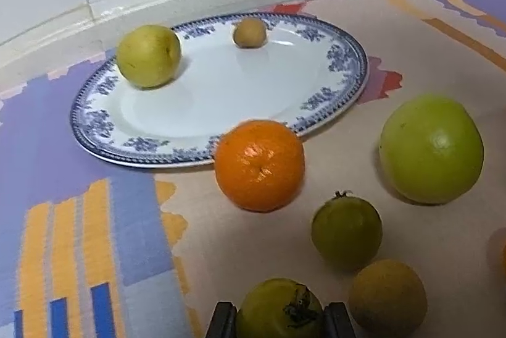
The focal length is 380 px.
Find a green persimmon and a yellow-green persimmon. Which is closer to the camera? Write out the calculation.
Green persimmon: at (346, 232), depth ≈ 14.0 cm
Yellow-green persimmon: at (279, 323), depth ≈ 10.1 cm
Compare the depths: 10.1 < 14.0
Closer: yellow-green persimmon
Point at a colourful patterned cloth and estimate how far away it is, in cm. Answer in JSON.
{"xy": [68, 243], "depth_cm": 17.5}
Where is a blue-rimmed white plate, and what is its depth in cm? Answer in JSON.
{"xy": [334, 88], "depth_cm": 22.5}
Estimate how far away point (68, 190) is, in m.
0.20
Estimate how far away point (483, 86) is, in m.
0.24
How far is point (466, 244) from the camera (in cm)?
15.5
